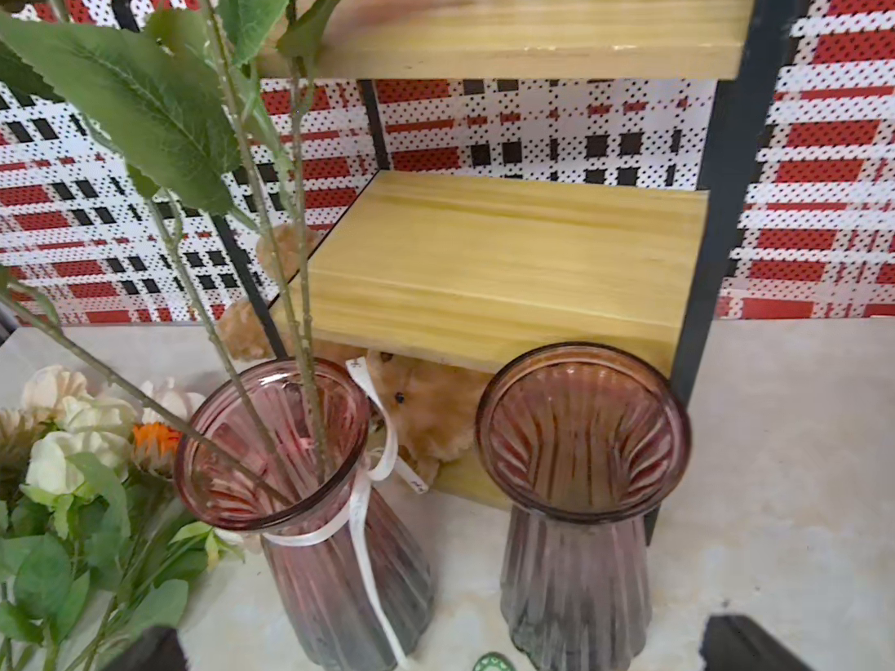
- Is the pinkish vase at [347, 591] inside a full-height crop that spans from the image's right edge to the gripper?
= no
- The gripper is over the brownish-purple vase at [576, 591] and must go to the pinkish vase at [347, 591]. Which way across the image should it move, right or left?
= left
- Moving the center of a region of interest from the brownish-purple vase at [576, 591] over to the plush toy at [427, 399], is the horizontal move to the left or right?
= left
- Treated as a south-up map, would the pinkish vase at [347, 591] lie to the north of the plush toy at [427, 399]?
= yes
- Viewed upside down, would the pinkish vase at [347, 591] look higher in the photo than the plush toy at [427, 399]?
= yes
